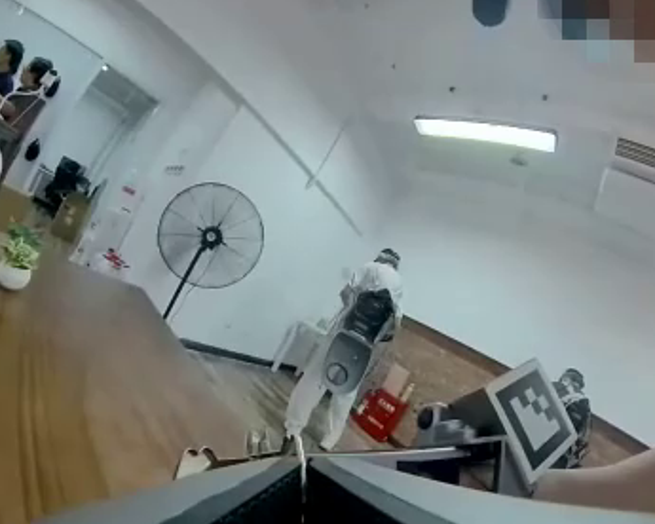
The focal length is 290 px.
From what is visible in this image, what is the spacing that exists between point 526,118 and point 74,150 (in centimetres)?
710.7

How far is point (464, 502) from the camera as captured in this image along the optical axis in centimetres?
5.9

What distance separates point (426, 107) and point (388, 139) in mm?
721

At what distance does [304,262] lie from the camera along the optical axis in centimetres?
317.7

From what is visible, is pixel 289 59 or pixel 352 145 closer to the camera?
pixel 289 59

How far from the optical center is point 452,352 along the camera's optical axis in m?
2.969

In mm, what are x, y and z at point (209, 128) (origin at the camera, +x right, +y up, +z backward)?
(-1032, 1242, -2398)

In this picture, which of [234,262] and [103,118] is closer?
[234,262]

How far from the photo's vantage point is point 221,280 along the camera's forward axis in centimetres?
210.6

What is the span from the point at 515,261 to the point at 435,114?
1818mm

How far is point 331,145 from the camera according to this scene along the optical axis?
9.802 ft

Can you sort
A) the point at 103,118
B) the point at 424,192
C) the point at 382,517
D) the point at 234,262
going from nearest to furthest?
the point at 382,517 → the point at 234,262 → the point at 424,192 → the point at 103,118

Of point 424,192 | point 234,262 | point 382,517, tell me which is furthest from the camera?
point 424,192

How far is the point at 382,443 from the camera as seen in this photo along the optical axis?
8.911 feet

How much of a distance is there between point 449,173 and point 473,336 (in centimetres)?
205.0

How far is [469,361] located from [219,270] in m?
2.705

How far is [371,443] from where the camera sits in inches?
100.35

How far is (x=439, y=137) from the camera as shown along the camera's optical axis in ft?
10.321

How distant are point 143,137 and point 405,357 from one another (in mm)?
4012

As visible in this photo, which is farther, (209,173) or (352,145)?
(352,145)

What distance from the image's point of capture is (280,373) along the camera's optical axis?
3238 millimetres

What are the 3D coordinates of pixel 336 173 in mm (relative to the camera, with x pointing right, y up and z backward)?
(110, 978, -3154)

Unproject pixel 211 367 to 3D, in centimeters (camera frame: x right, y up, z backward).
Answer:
(-104.2, -93.3, -230.9)
